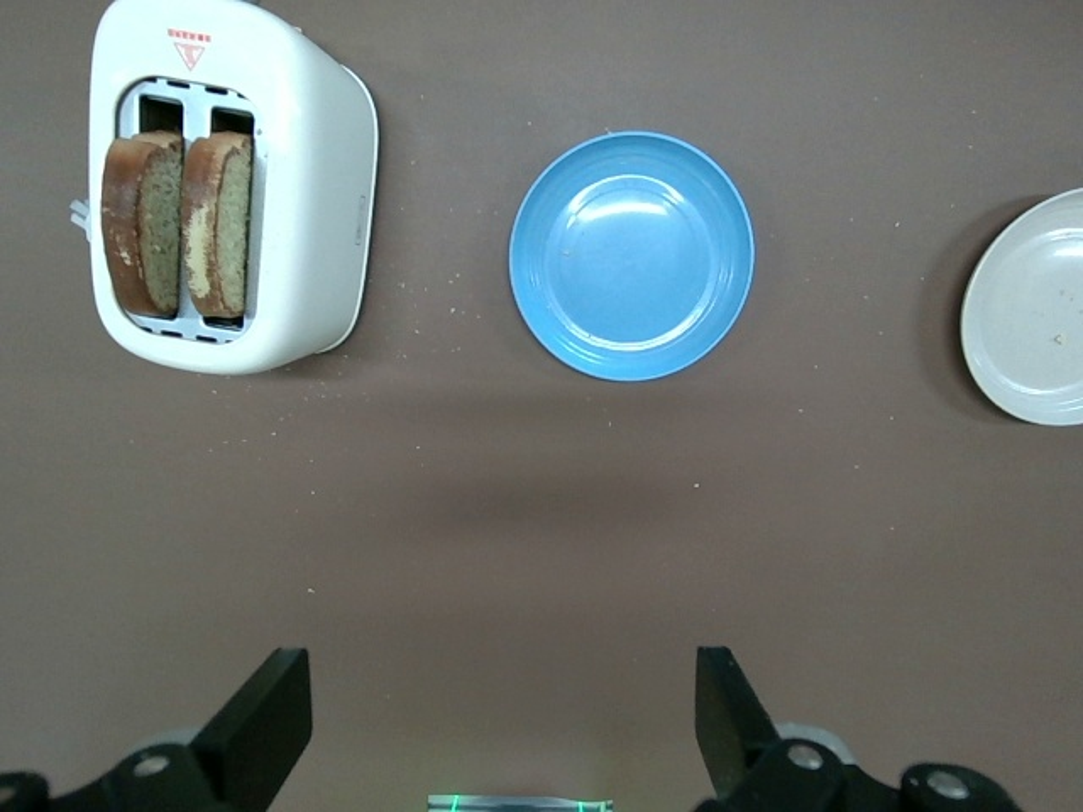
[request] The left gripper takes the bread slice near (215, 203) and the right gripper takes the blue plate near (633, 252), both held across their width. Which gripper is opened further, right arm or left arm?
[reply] Right arm.
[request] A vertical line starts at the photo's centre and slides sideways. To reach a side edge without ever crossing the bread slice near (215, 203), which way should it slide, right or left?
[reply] Right.
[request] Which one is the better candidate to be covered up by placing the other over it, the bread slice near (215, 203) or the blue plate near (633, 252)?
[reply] The bread slice.
